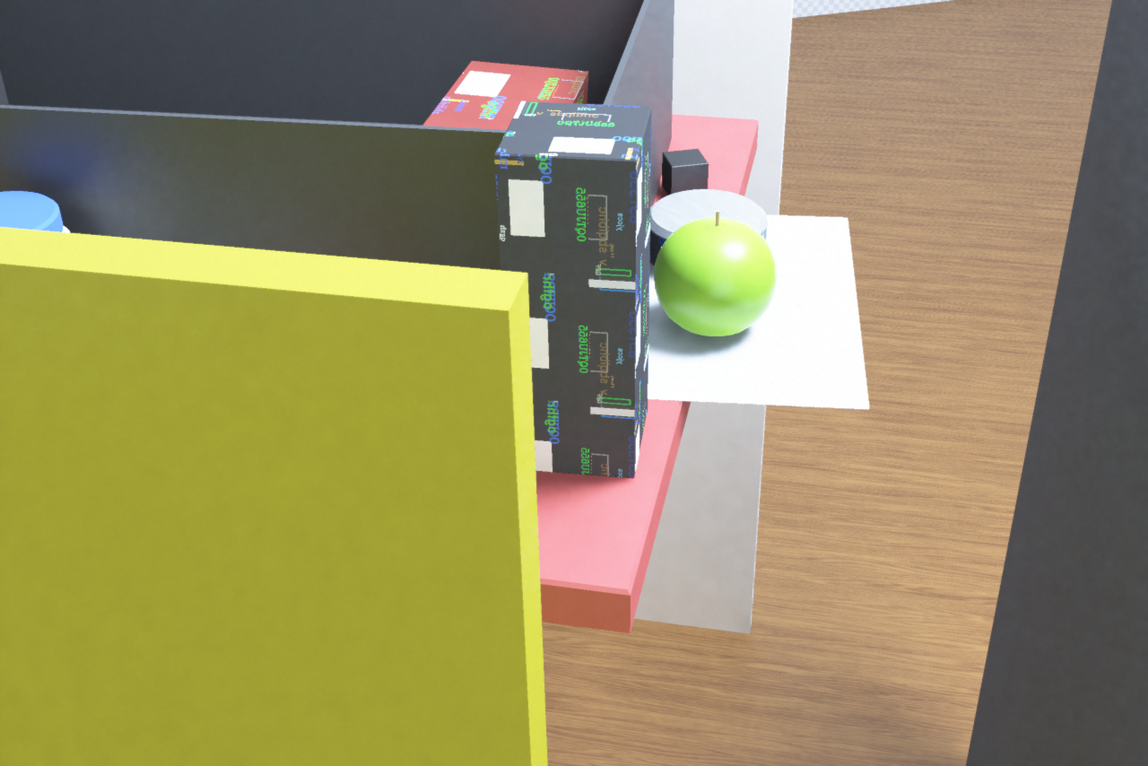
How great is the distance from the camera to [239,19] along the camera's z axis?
1186mm

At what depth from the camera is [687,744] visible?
5.343ft

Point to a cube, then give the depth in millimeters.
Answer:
(684,170), 1071 millimeters

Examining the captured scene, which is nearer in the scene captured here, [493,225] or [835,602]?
[493,225]

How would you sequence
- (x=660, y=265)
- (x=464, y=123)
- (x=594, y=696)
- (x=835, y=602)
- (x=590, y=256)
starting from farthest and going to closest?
1. (x=835, y=602)
2. (x=594, y=696)
3. (x=464, y=123)
4. (x=660, y=265)
5. (x=590, y=256)

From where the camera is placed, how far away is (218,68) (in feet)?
3.984

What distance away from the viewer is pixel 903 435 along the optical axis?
213.8cm

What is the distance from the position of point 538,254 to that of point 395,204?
12.5 cm

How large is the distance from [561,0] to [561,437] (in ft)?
1.600

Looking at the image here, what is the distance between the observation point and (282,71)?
1.206 meters

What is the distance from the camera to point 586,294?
72.7 centimetres

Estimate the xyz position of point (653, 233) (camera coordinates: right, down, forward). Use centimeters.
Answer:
(5.5, -10.3, 97.3)

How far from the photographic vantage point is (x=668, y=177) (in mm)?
1081

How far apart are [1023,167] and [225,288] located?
2.799m

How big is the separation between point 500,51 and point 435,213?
1.318ft

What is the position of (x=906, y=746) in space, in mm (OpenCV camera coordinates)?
(381, 417, 1620)

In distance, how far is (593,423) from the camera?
0.770 metres

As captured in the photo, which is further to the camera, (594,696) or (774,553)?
(774,553)
